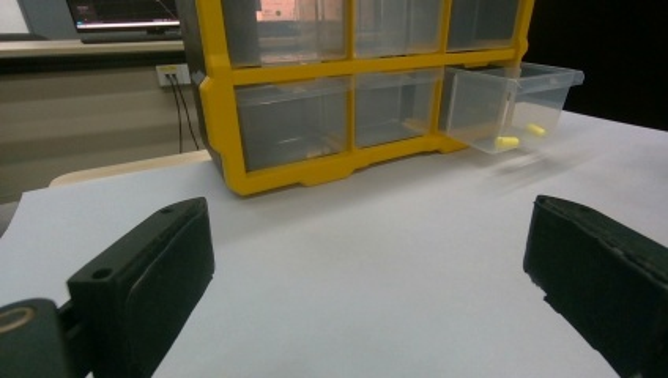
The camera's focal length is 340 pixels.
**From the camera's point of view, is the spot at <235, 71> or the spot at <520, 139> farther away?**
spot at <520, 139>

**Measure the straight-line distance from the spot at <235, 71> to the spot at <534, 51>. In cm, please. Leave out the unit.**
125.2

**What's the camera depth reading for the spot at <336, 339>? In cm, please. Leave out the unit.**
19.0

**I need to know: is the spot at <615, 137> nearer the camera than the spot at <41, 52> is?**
yes

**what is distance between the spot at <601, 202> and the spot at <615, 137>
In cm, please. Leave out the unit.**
23.7

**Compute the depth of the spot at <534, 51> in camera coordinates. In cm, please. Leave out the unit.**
117.8

